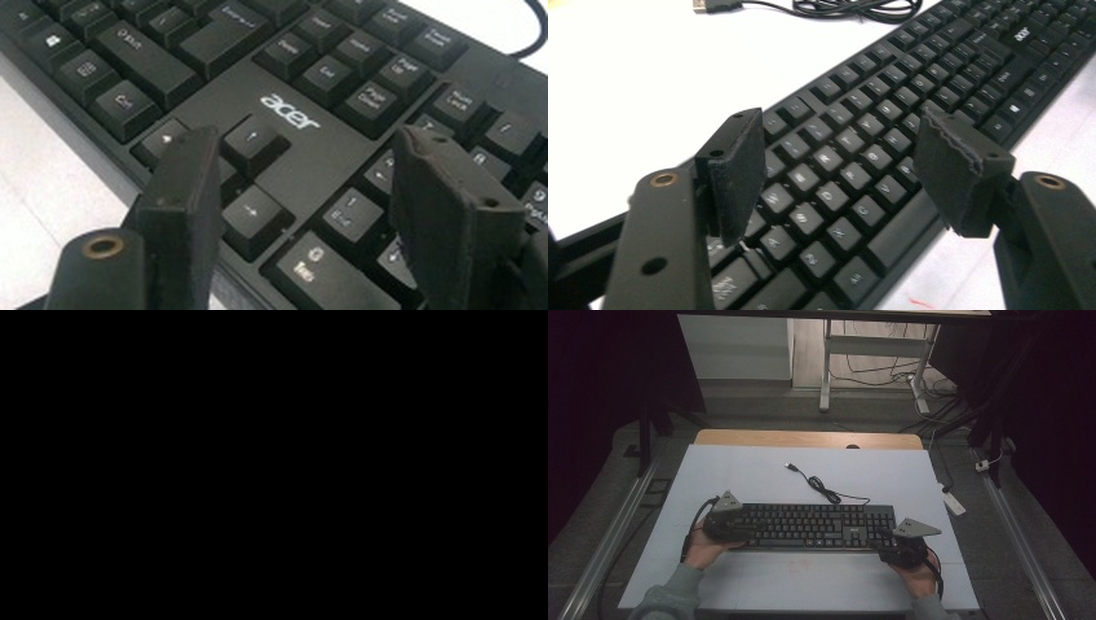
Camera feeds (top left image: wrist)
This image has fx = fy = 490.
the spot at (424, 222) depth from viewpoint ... 8.8 centimetres
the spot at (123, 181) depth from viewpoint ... 16.3 centimetres
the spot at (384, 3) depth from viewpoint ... 19.4 centimetres
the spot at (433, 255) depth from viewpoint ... 8.4 centimetres
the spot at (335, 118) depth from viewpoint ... 16.3 centimetres
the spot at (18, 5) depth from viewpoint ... 19.9 centimetres
